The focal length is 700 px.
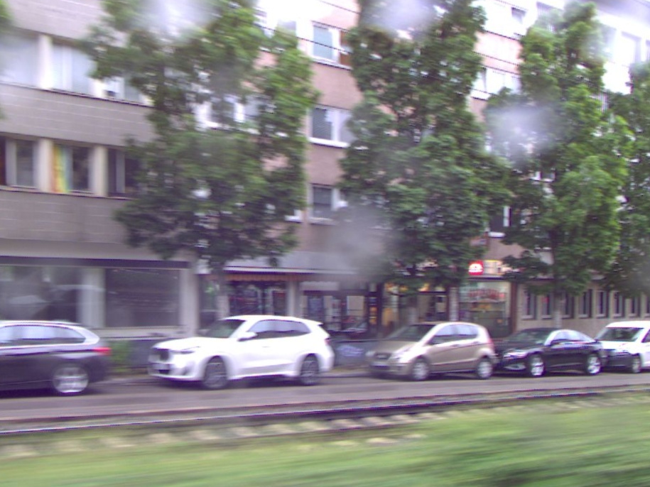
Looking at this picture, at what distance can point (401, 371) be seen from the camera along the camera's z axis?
2018 centimetres

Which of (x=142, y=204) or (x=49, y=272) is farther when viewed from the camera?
(x=49, y=272)

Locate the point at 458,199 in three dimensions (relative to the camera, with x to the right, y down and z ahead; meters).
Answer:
(3.88, -1.21, 22.02)

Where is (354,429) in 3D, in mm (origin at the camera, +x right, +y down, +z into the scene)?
(395, 2430, 9509)

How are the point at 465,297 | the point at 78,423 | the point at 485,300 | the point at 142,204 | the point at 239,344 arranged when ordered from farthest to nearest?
the point at 465,297
the point at 485,300
the point at 142,204
the point at 239,344
the point at 78,423

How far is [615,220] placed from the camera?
3209cm

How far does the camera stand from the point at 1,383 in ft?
39.6

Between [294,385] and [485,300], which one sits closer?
[294,385]

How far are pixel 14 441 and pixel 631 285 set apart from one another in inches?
1203

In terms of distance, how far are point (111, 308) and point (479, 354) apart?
14472 millimetres

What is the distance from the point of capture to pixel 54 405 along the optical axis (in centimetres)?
1092

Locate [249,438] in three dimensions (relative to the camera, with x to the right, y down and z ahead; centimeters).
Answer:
(-92, 229, 836)

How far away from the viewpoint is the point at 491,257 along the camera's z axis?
32.4 metres

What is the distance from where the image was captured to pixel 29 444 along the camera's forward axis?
783cm

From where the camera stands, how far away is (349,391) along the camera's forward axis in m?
14.4

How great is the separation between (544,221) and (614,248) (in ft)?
18.5

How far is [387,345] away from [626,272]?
1853 centimetres

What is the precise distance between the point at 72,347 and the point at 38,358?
2.39 feet

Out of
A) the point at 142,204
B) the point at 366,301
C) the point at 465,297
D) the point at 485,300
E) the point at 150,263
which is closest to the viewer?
the point at 142,204

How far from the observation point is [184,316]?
2285 centimetres

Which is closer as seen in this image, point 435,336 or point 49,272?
point 435,336

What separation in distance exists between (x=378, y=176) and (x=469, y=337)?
257 inches

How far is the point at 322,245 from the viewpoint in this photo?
2616cm
